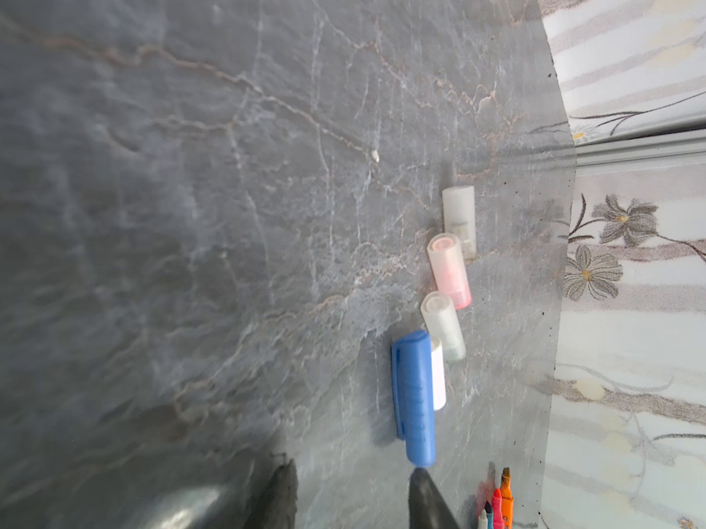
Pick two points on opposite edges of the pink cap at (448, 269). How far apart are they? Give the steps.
True size ≈ 3.7 cm
Endpoints: (441, 234), (456, 309)
Size in the image = √((456 − 441)² + (309 − 234)²) = 76 px
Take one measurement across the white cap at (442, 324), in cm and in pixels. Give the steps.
True size ≈ 3.6 cm
Endpoints: (432, 292), (454, 360)
Size in the image = √((454 − 432)² + (360 − 292)²) = 71 px
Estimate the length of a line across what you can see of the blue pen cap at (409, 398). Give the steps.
True size ≈ 1.7 cm
Endpoints: (393, 399), (432, 398)
Size in the image = √((432 − 393)² + (399 − 398)²) = 39 px
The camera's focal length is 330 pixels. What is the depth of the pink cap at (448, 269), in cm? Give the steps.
Distance = focal length × true size / size in the image = 330 × 3.7 / 76 = 16.1 cm
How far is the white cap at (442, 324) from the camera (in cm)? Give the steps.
Distance = focal length × true size / size in the image = 330 × 3.6 / 71 = 16.7 cm
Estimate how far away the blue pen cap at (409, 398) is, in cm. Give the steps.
Distance = focal length × true size / size in the image = 330 × 1.7 / 39 = 14.4 cm
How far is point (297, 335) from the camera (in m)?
0.100
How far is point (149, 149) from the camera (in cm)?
6.5
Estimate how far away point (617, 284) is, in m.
0.610
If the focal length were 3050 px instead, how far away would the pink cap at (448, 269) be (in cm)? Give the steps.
Distance = focal length × true size / size in the image = 3050 × 3.7 / 76 = 148.5 cm
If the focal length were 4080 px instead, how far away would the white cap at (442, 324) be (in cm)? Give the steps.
Distance = focal length × true size / size in the image = 4080 × 3.6 / 71 = 206.9 cm
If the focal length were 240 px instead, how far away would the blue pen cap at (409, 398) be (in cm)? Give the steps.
Distance = focal length × true size / size in the image = 240 × 1.7 / 39 = 10.5 cm
